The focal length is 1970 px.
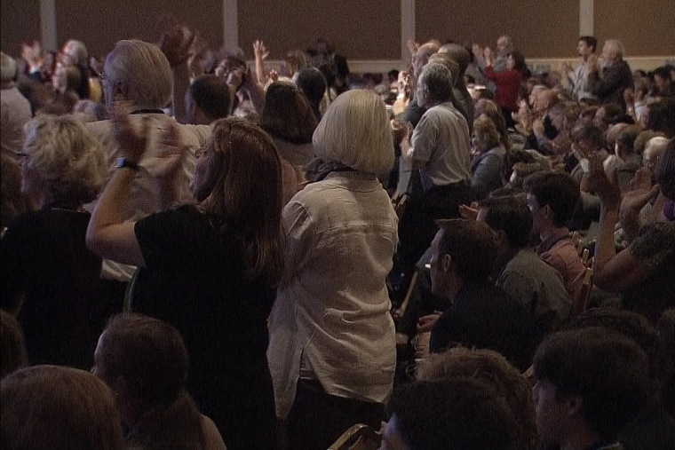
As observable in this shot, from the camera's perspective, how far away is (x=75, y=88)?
1554 cm

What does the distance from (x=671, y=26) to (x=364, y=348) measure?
22.1 metres

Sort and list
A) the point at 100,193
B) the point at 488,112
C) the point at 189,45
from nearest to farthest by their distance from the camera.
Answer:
the point at 100,193, the point at 189,45, the point at 488,112

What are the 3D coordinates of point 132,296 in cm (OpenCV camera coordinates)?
(-49, 17, 467)

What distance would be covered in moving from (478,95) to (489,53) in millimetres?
7883

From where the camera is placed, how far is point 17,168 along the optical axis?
19.3 ft

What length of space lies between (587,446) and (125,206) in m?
1.44

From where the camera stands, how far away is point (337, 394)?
17.9 feet

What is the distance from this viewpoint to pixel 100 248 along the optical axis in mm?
4592

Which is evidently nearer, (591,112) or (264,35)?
(591,112)

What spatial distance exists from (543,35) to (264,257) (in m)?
23.3

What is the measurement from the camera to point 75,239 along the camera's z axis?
5246 mm

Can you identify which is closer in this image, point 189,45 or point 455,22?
point 189,45

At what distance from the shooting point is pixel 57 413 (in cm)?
309

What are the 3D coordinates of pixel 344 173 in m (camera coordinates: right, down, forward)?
(0.02, -0.14, 5.47)

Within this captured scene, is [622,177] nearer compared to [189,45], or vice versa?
[189,45]

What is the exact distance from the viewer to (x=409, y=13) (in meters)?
28.5

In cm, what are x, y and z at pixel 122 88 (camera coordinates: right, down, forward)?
(-61, -39, 557)

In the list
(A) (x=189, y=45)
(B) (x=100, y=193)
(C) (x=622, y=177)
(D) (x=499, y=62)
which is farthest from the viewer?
(D) (x=499, y=62)

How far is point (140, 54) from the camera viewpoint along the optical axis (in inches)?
218

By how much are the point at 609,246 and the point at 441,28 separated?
2260cm

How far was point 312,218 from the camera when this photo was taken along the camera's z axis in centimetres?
529

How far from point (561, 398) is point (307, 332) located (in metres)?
1.51
